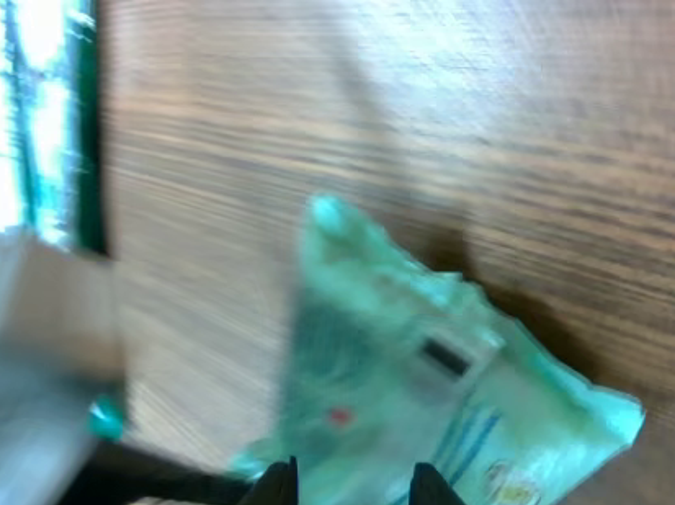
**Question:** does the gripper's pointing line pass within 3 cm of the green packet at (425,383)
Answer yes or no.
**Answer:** yes

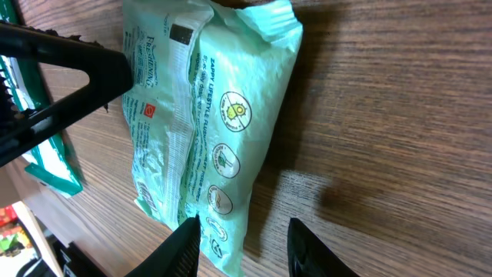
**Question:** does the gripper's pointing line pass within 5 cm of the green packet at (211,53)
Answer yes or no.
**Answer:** no

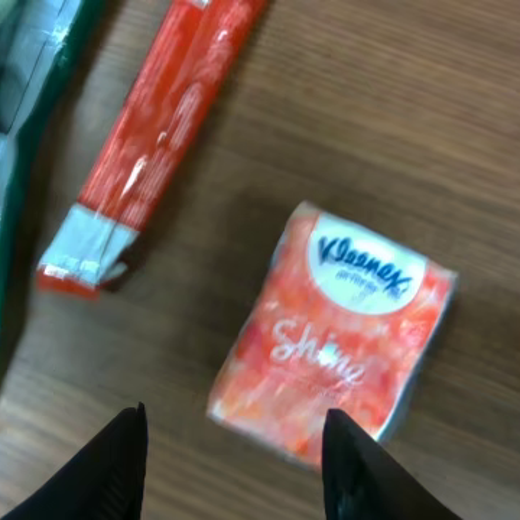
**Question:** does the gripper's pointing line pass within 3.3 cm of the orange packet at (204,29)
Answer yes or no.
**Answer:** no

